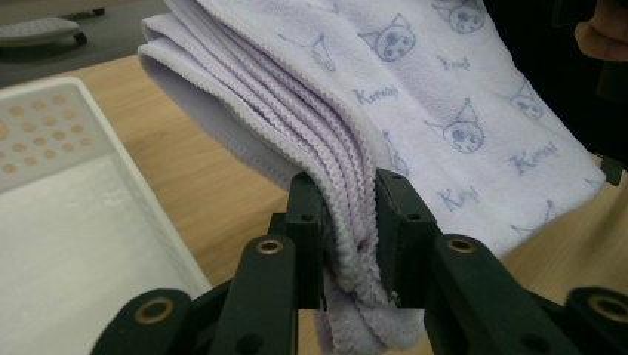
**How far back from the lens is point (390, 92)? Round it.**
15 cm

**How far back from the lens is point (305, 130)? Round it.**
10 cm

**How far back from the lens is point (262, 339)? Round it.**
5 cm

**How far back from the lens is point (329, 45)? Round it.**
15 cm

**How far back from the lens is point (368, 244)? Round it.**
9 cm

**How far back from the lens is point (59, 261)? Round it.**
25 cm

